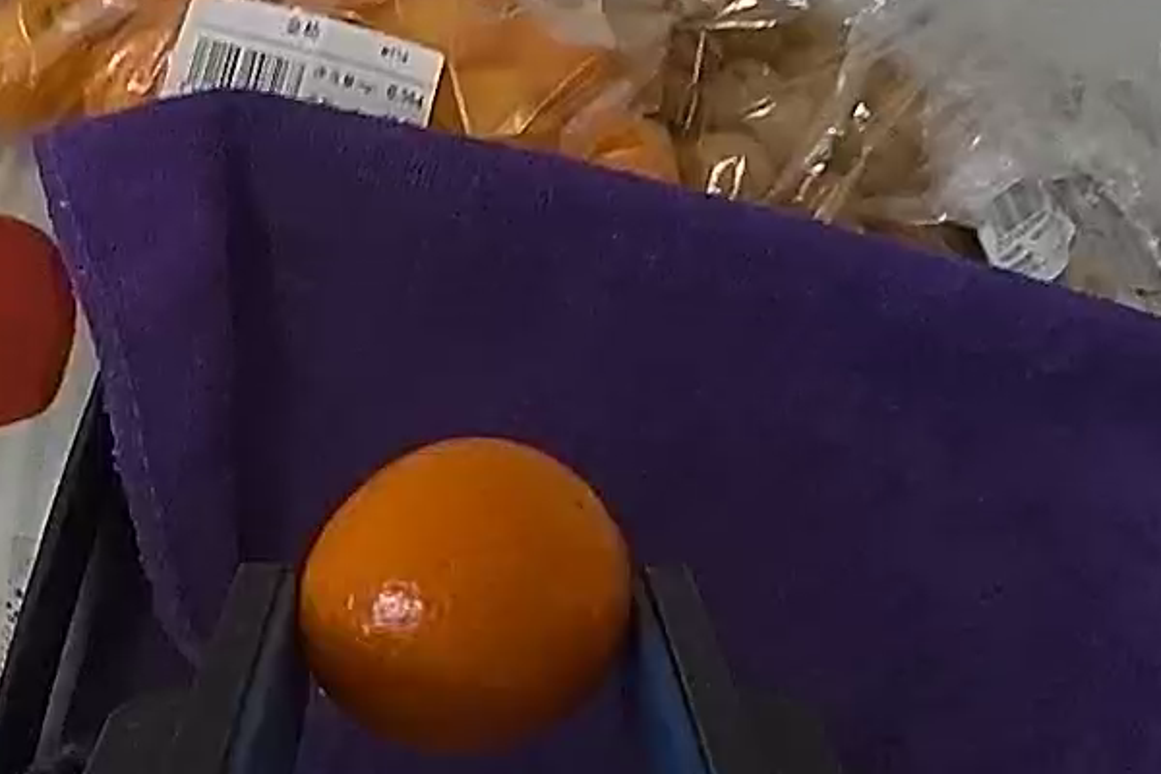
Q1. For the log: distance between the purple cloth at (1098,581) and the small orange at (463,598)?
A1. 0.197m

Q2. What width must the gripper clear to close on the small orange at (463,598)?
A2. 0.031m

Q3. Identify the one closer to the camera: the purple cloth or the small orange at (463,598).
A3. The small orange

